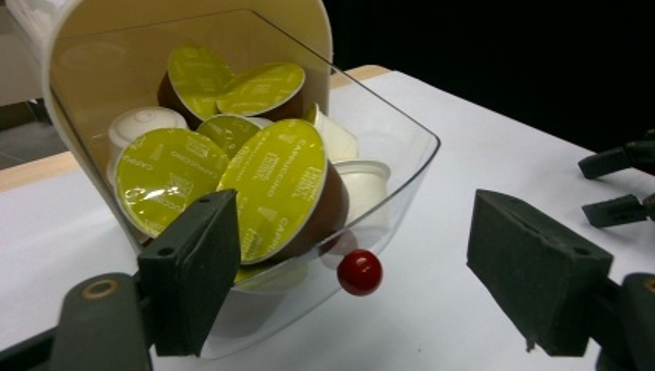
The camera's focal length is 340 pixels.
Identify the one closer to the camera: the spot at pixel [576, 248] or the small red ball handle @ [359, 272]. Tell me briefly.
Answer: That's the spot at pixel [576, 248].
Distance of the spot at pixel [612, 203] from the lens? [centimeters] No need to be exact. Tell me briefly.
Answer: It's 29 cm away.
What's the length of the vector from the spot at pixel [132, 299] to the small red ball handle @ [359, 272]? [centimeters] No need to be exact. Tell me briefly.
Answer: It comes to 8 cm.
